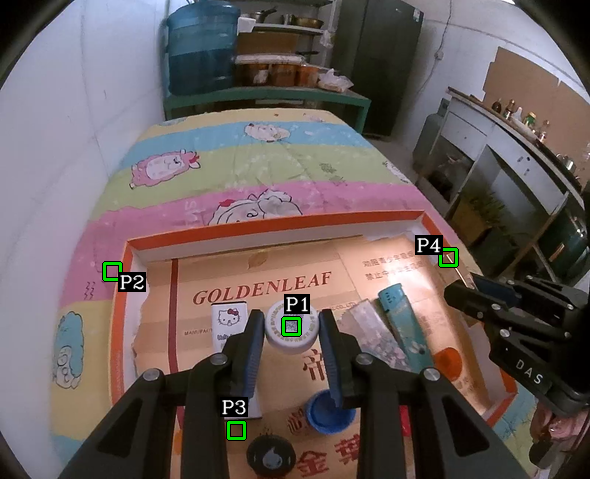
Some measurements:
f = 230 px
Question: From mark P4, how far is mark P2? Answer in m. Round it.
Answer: about 0.29 m

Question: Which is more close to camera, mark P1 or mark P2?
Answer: mark P1

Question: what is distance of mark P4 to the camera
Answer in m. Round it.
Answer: about 0.14 m

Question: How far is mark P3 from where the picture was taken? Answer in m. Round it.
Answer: about 0.11 m

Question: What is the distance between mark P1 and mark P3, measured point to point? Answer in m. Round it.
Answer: about 0.08 m

